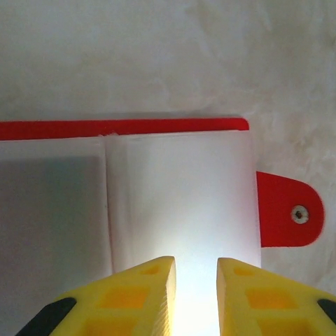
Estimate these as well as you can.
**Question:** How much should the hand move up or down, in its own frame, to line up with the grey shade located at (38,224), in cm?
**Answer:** Up by 1.9 cm

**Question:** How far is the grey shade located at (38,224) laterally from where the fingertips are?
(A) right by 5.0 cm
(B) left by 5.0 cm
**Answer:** B

